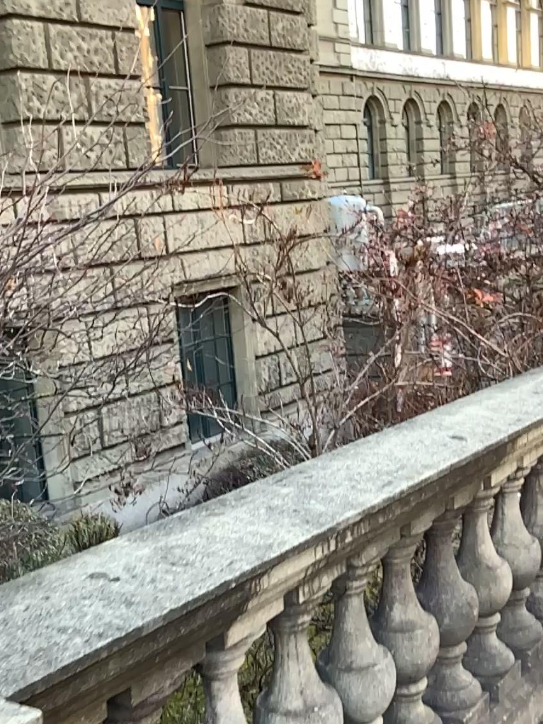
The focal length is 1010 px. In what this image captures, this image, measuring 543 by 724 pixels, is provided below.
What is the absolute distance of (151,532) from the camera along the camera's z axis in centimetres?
194

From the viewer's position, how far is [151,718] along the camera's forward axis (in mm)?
1833

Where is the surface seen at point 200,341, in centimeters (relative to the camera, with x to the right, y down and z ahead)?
(-32, -9, 457)

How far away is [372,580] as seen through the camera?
2.40m

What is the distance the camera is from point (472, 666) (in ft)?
9.42

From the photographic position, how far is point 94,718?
1584 millimetres

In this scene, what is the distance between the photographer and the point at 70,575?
1717 mm

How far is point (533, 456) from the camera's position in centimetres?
323

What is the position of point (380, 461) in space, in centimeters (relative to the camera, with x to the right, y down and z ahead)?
(26, 24, 239)

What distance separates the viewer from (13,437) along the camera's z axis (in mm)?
2207

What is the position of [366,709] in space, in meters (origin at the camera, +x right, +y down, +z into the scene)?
(0.23, 0.85, 2.43)

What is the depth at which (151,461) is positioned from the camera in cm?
266
